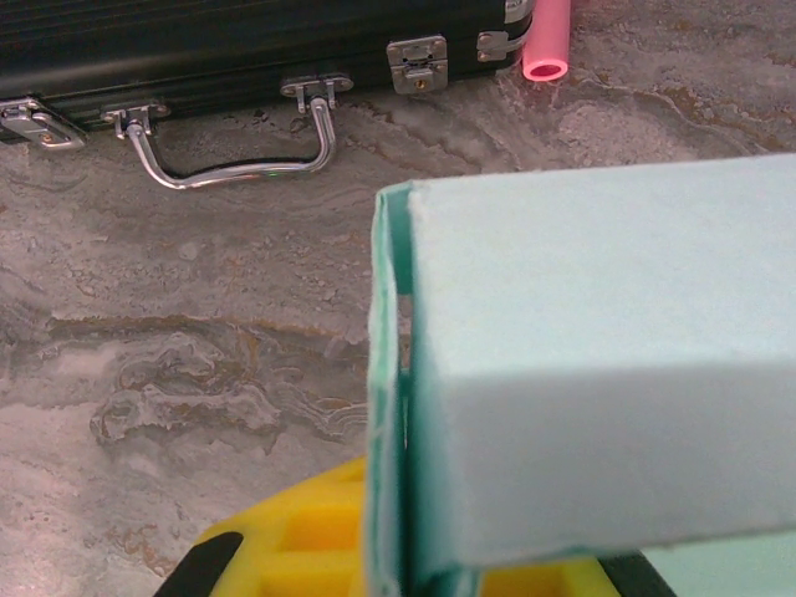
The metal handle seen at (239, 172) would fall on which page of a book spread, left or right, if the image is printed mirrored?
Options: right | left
right
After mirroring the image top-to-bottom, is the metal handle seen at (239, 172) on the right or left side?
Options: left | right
left
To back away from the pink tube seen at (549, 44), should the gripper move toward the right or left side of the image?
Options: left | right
left
